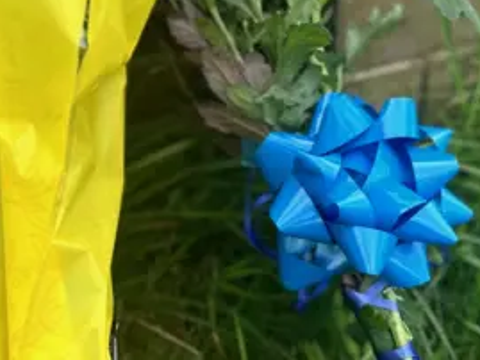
1. Let me know the depth of the blue ribbon bow at 361,193.
The camera is 0.59 m from the blue ribbon bow at 361,193.
2. How wide must the gripper open to fit around the blue ribbon bow at 361,193?
Somewhere near 0.10 m.
